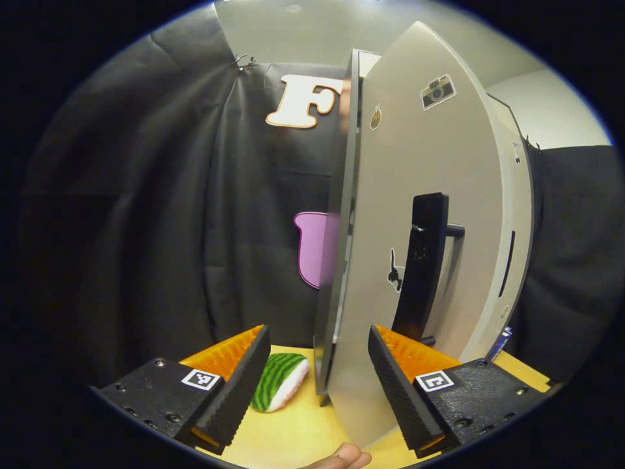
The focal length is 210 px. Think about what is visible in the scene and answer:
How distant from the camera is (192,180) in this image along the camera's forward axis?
523mm

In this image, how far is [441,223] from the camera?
3.73 inches

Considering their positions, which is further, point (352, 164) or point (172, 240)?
point (172, 240)

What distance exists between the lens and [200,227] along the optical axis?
1.850 feet

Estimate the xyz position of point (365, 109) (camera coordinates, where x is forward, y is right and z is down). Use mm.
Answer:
(291, 89, -248)

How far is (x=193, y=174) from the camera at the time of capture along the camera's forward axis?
0.522 metres

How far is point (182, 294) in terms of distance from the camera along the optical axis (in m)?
0.489

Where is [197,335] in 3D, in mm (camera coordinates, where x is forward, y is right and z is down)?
(511, -368, 359)

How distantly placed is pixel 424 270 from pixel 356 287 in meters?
0.191

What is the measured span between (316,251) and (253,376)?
1.977 ft

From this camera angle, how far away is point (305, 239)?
68.5 cm

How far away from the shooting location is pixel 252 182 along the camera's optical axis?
26.15 inches

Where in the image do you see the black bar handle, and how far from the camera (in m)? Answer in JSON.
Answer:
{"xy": [423, 260], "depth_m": 0.106}

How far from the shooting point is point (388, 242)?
212mm

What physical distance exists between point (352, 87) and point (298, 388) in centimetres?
86.1

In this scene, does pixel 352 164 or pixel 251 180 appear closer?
pixel 352 164

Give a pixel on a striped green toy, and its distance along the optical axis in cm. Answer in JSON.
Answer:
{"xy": [277, 390], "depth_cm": 35.4}

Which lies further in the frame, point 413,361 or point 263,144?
point 263,144

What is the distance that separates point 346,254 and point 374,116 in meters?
0.251
